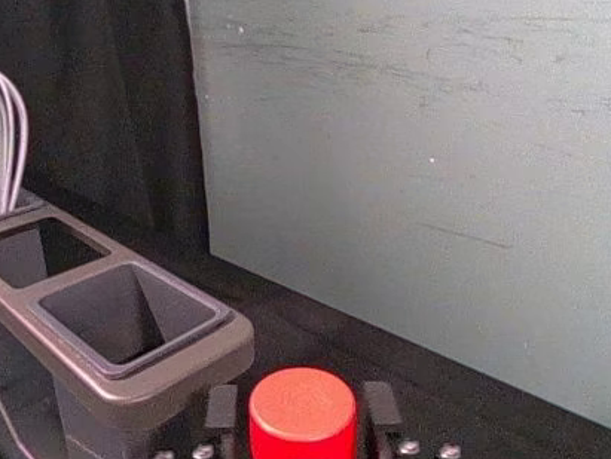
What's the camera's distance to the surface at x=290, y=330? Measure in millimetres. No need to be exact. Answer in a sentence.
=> Relative to the camera, the surface at x=290, y=330 sits at a depth of 488 mm.
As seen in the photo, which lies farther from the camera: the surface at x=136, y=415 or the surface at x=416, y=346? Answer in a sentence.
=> Given the surface at x=136, y=415 and the surface at x=416, y=346, the farther one from the lens is the surface at x=416, y=346.
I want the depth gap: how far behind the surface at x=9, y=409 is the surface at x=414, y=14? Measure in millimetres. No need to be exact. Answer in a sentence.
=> Compared with the surface at x=9, y=409, the surface at x=414, y=14 is farther from the lens by 352 mm.
